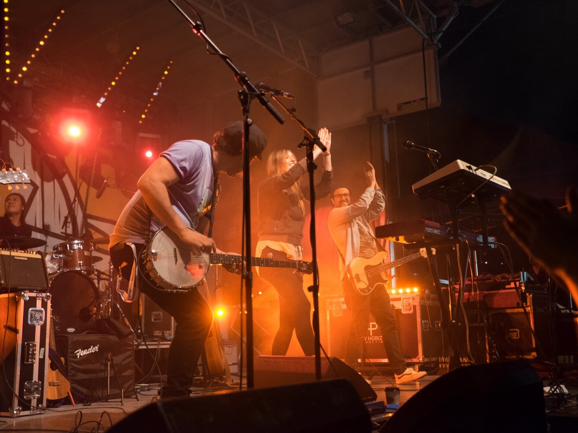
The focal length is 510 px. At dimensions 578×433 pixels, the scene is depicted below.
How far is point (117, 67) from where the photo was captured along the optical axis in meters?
10.5

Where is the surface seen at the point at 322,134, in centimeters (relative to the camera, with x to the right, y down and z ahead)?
(32, -79, 495)

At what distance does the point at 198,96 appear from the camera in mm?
11659

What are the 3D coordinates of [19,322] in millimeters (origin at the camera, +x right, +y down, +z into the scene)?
(-2384, 942, 4557)

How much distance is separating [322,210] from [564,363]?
178 inches

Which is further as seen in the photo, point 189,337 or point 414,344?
point 414,344

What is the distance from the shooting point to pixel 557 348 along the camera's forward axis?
20.9 ft

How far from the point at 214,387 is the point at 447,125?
6732 millimetres

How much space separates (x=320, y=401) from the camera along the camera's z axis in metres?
1.39

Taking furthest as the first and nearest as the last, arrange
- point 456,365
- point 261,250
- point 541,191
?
point 541,191
point 261,250
point 456,365

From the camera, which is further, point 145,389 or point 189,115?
point 189,115

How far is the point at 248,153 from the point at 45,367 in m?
3.27

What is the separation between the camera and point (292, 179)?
5.31 m

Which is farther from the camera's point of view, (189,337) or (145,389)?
(145,389)

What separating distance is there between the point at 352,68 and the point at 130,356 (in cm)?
647

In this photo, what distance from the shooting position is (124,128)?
11.0 meters

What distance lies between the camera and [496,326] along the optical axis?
6.35 m

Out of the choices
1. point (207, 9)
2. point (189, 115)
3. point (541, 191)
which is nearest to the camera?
point (207, 9)

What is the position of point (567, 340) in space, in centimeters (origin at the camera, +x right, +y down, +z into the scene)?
(350, 156, 647)

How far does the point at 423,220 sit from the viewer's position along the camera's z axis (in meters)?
4.31

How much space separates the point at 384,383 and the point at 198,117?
7.86m

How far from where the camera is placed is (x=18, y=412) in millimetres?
4337

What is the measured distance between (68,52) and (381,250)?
24.7 ft
